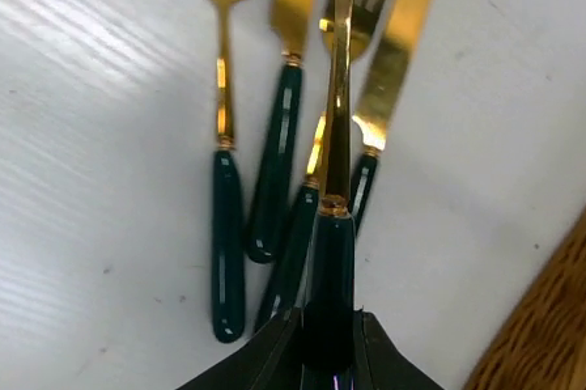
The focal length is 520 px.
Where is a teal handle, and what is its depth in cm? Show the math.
Pixel: (267, 221)
Edges: (259, 262), (297, 66)
Apparent size = sqrt((297 - 259)**2 + (262 - 66)**2) = 200 px
Physical size ~ 8.1 cm
Distance = focal length * physical size / apparent size = 520 * 8.1 / 200 = 21.1 cm
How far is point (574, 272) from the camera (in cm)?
26.0
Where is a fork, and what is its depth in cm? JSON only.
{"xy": [287, 274], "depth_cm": 22.3}
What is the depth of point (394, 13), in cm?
21.4
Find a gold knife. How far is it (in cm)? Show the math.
Pixel: (398, 45)
Edges: (368, 76), (402, 86)
Apparent size = sqrt((402 - 368)**2 + (86 - 76)**2) = 35 px
Physical size ~ 1.6 cm
Distance = focal length * physical size / apparent size = 520 * 1.6 / 35 = 23.8 cm
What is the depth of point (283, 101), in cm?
20.5
